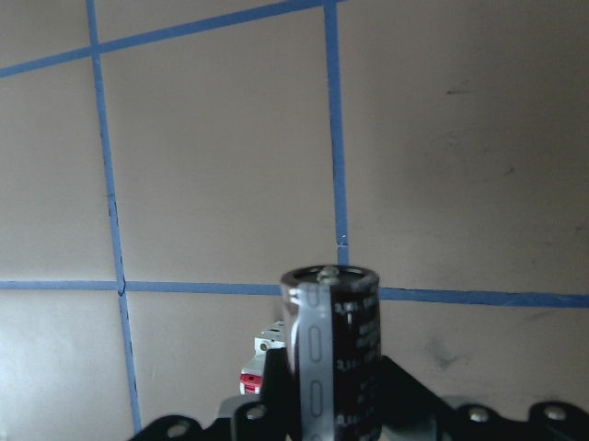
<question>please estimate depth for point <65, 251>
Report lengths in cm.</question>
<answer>46.4 cm</answer>
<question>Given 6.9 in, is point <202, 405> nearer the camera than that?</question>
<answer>no</answer>
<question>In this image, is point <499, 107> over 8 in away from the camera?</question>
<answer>yes</answer>
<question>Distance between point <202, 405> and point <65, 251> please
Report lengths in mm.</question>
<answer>222 mm</answer>
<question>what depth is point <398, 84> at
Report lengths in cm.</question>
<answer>32.9 cm</answer>
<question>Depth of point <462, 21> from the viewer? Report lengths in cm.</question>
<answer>30.9 cm</answer>
